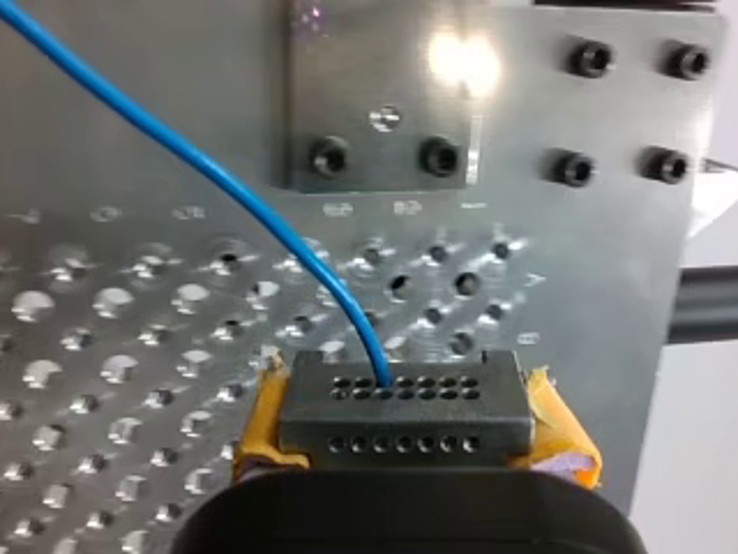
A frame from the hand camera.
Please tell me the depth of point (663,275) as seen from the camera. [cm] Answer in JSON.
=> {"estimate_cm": 22.0}
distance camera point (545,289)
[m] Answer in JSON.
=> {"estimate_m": 0.214}
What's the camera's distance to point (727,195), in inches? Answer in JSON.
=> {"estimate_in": 9.1}
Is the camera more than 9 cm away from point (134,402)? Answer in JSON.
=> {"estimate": true}
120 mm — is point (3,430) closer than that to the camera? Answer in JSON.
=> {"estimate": false}
